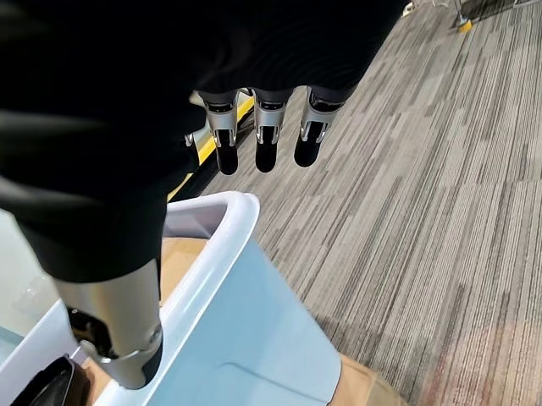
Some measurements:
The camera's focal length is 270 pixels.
In this image, the depth of pixel (233, 340) is roughly 21.0 cm.
The actual distance between pixel (312, 216) and pixel (423, 223) is close to 31.7 cm.
Seen from the camera, pixel (312, 216) lies at a depth of 85.2 cm.
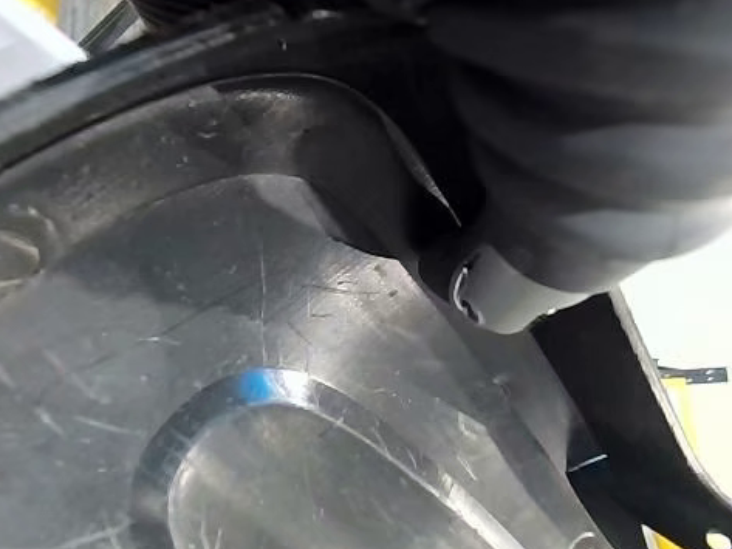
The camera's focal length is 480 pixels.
In this image, the depth of pixel (599, 234) is roughly 6.7 cm.
The actual distance between pixel (56, 180) and pixel (335, 291) is close to 7.1 cm.
Seen from the camera, pixel (335, 291) lies at a depth of 13.6 cm.
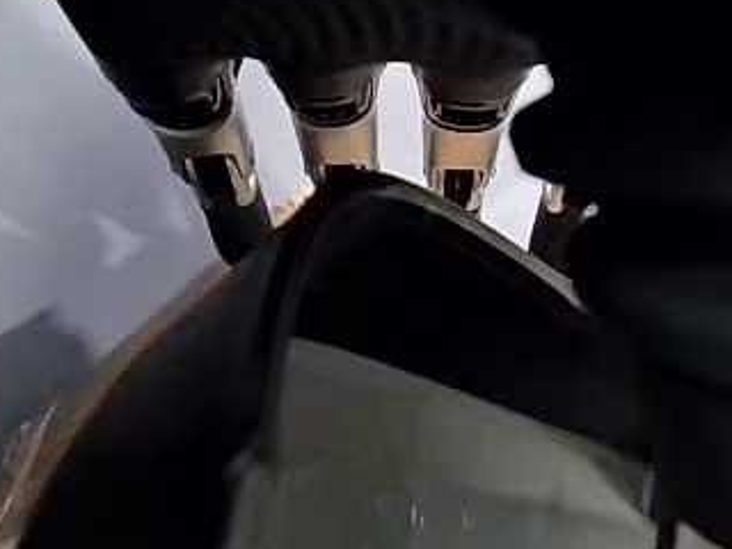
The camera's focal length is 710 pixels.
In this image, the depth of pixel (458, 62) is roughly 9.3 cm.
The actual distance between pixel (220, 239) and pixel (19, 106) is close to 4.6 cm.
Seen from the camera, pixel (593, 298) lies at a depth of 6.4 cm.
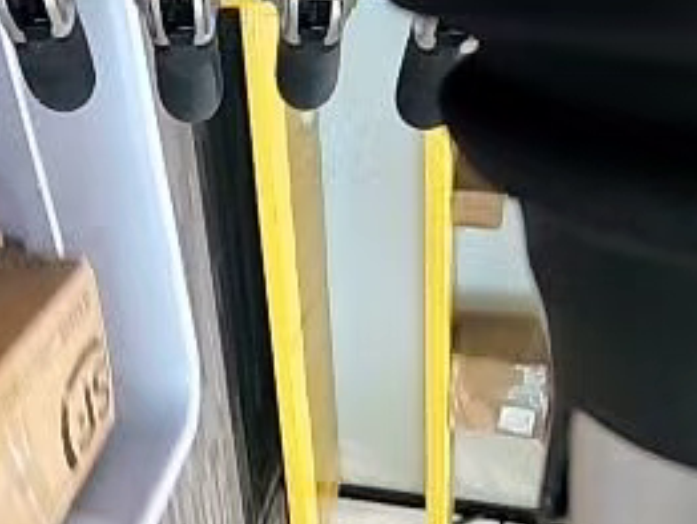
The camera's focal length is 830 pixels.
In this image, the depth of pixel (602, 432) is roughly 7.6 cm.
The actual distance between pixel (682, 379) and pixel (538, 174) is close to 1.9 cm.
Seen from the camera, pixel (615, 1) lies at a depth of 5.7 cm.
